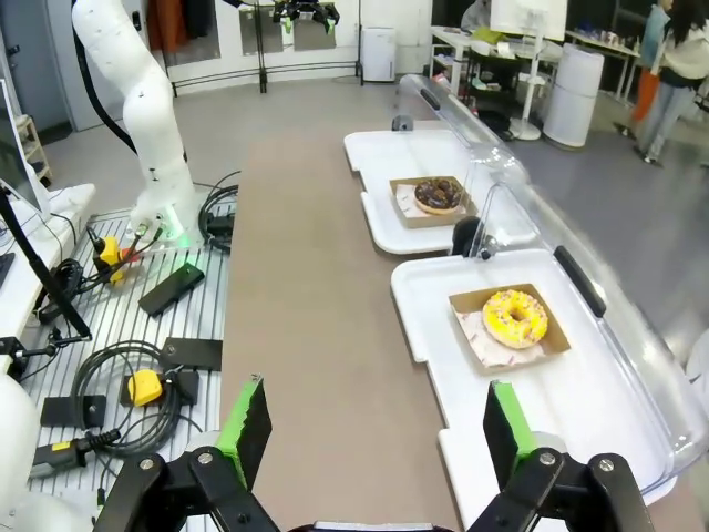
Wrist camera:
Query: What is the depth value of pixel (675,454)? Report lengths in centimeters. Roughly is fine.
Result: 23
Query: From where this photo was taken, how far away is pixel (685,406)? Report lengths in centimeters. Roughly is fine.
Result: 26
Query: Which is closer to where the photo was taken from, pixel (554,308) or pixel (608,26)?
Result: pixel (554,308)
